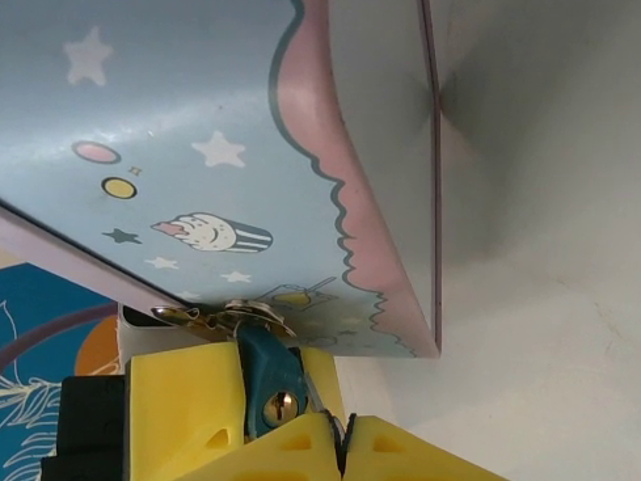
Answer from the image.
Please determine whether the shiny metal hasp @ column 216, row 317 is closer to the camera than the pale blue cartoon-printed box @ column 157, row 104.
No.
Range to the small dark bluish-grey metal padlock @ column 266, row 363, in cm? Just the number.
11
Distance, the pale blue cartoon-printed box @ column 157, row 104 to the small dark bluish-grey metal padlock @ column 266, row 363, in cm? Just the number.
6
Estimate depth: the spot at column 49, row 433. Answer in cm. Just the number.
71
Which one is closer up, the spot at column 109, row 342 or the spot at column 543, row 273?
spot at column 543, row 273
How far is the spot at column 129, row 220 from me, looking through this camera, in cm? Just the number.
9
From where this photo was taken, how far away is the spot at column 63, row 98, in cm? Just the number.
7
